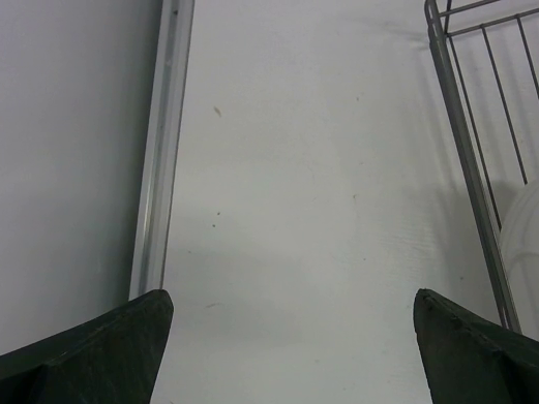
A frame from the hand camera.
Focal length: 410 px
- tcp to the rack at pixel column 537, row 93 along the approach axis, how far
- Roughly 10 inches.
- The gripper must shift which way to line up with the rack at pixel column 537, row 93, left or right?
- For the rack at pixel column 537, row 93, it's right.
